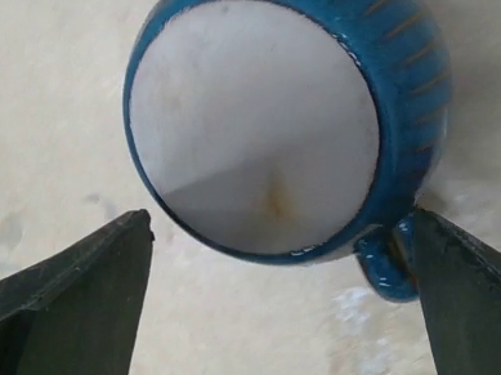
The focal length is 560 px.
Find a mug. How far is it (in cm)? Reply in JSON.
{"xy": [287, 92], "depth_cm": 12.8}
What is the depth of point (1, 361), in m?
0.067
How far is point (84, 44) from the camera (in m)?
0.212
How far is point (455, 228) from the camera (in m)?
0.127
